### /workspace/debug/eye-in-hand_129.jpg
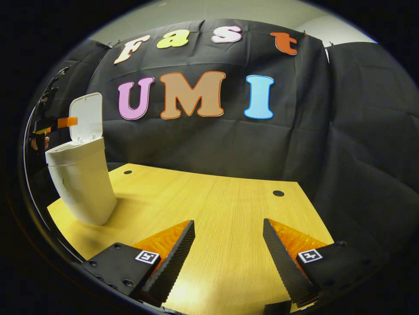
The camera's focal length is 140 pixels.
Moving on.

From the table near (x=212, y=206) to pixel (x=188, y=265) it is 10.8 inches.
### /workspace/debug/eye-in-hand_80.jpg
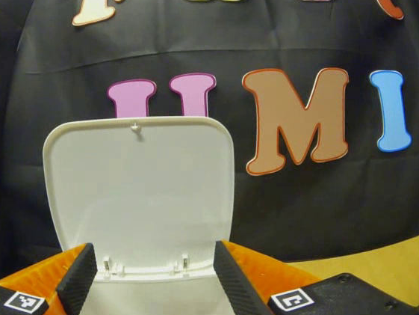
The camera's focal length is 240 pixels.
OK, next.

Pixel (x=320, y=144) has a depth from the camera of 24.2 inches.
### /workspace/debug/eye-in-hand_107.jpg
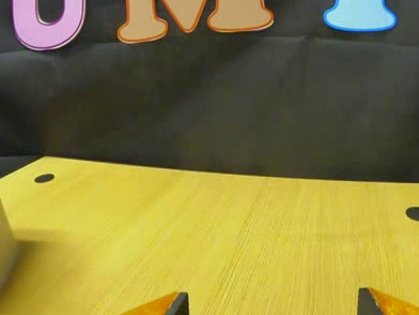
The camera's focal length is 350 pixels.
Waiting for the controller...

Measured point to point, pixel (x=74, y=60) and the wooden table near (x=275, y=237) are 27.3 inches apart.
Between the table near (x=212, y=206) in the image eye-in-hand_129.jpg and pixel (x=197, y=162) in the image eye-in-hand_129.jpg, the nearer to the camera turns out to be the table near (x=212, y=206) in the image eye-in-hand_129.jpg.
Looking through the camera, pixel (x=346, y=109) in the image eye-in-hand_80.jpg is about 23.0 inches away.
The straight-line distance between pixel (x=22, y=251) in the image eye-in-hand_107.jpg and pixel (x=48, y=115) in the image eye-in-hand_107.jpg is 20.5 inches.
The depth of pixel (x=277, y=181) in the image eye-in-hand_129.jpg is 28.0 inches.
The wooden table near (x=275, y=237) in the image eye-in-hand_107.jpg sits 20.5 inches from the camera.
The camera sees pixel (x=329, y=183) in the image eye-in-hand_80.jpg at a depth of 25.1 inches.
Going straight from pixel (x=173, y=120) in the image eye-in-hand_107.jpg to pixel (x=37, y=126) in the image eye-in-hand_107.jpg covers 16.3 inches.
